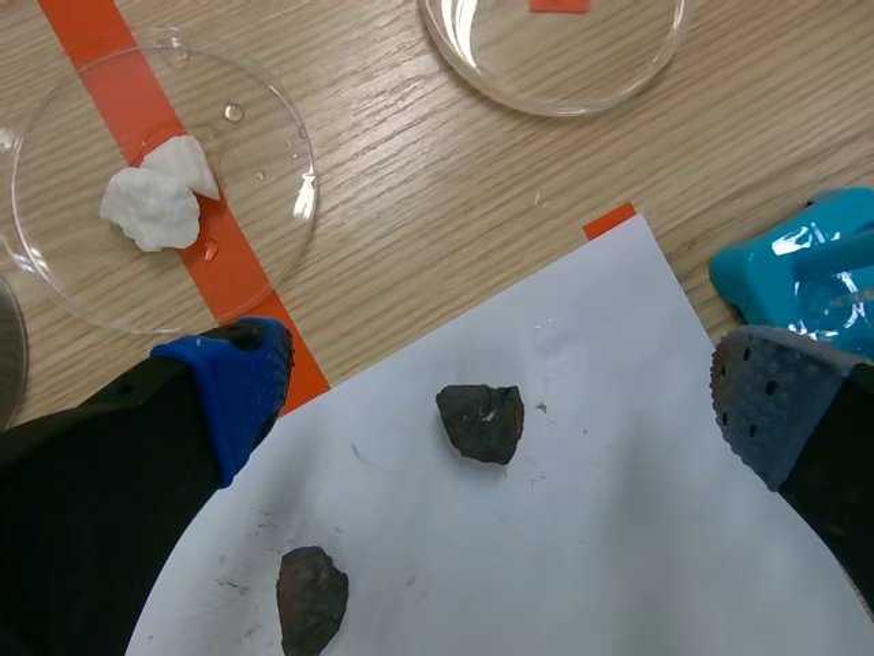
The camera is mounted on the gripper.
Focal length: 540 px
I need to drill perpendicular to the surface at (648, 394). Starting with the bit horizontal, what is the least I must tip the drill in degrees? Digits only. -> 89
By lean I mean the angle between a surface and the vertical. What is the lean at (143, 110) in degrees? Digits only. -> 90
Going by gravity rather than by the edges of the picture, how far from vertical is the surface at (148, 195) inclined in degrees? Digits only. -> 78
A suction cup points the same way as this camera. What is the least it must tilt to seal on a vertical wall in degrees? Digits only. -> 83
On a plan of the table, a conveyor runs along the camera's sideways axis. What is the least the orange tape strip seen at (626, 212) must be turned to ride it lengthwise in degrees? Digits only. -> 27
